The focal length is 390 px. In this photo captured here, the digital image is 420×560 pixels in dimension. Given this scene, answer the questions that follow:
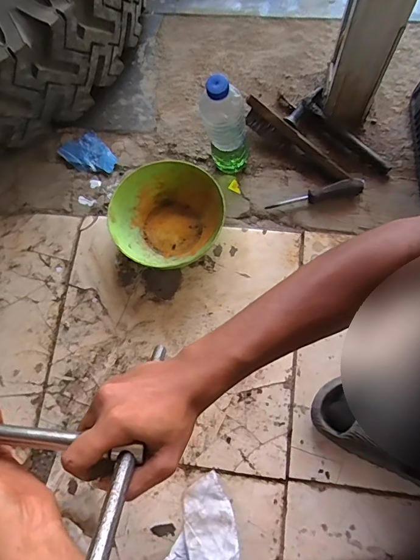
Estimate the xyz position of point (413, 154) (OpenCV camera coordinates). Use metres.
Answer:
(0.361, -0.223, 0.689)

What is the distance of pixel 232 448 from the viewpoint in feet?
1.98

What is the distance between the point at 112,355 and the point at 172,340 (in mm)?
105

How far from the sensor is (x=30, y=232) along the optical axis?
2.392ft

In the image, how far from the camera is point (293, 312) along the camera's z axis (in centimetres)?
35.6

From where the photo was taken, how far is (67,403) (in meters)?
0.64

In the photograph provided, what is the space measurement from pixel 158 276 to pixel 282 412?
1.008ft

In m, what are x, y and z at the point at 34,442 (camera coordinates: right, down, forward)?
(-0.143, 0.132, 0.316)

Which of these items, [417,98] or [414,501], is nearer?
[414,501]

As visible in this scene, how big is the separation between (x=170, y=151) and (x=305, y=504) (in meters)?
0.66

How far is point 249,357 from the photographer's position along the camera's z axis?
348 millimetres

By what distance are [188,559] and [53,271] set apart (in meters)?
0.51

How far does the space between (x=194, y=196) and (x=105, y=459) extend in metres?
0.51

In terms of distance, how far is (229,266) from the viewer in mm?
684

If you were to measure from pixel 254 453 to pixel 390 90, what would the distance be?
27.06 inches

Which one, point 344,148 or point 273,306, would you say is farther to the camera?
point 344,148

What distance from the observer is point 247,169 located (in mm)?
739

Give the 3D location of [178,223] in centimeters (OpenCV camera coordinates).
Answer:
(-5.9, -10.5, 71.6)

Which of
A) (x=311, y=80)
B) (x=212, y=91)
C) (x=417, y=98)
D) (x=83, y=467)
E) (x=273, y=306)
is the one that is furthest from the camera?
(x=311, y=80)

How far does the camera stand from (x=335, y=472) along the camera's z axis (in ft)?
1.89

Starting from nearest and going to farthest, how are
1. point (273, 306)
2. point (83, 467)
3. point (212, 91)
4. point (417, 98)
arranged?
point (83, 467)
point (273, 306)
point (212, 91)
point (417, 98)

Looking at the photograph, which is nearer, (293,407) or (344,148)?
(293,407)

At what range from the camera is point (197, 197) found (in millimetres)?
709
